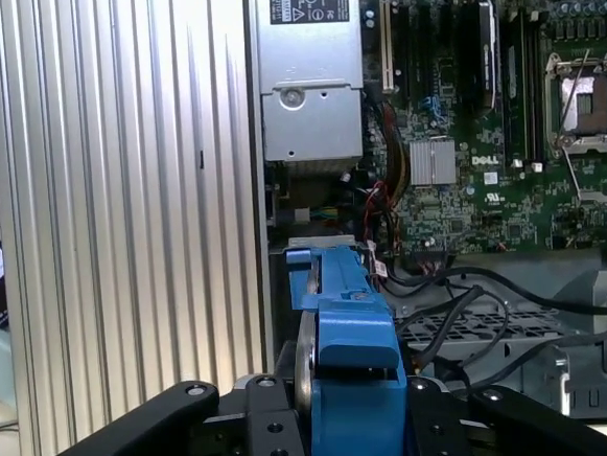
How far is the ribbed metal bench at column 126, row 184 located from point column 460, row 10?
377 millimeters.
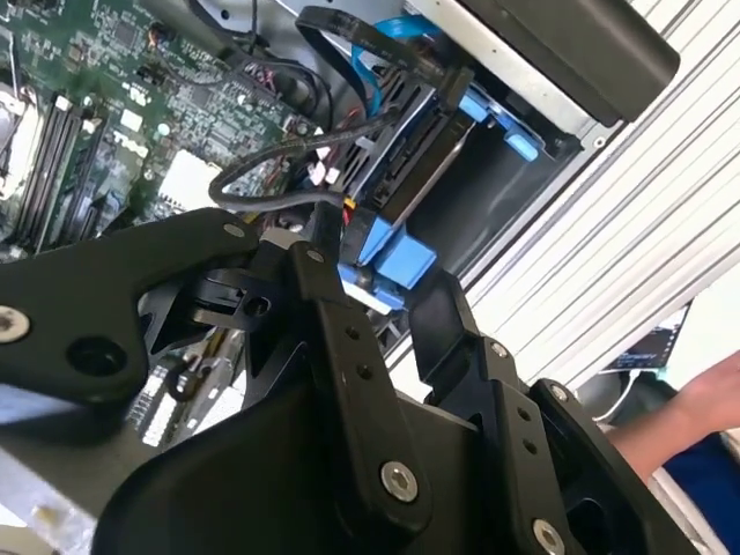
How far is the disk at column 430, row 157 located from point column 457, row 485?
168 millimeters.
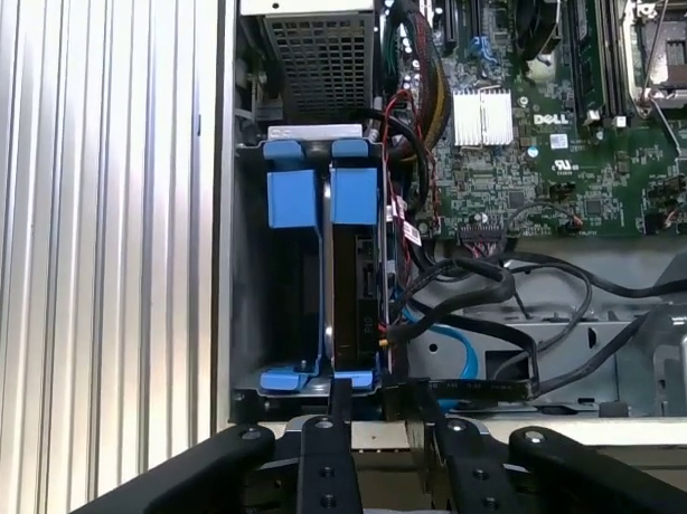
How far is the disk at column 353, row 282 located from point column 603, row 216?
241 millimeters.
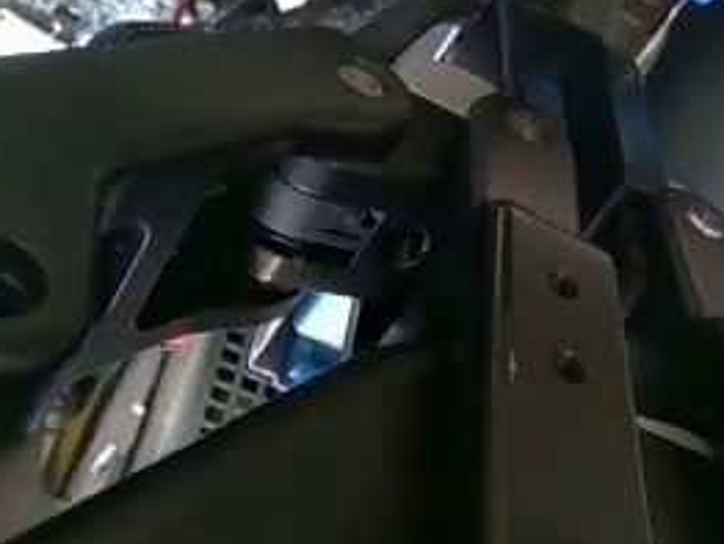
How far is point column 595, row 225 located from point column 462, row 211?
30 millimeters.
